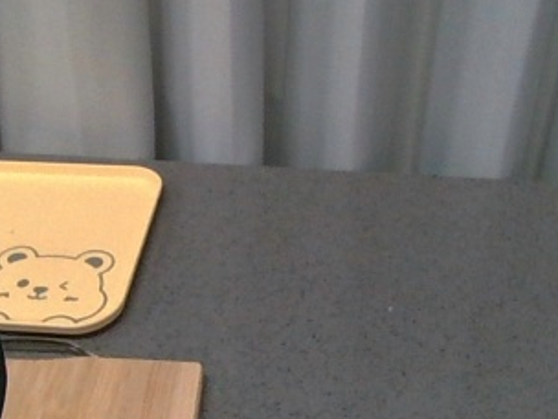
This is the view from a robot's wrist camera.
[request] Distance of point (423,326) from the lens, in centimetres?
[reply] The camera is 53.5 centimetres from point (423,326).
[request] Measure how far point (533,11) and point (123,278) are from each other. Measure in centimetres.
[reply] I get 42.0 centimetres.
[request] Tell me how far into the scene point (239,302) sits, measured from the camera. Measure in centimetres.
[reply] About 55.0 centimetres from the camera.
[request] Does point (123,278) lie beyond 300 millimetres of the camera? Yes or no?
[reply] yes
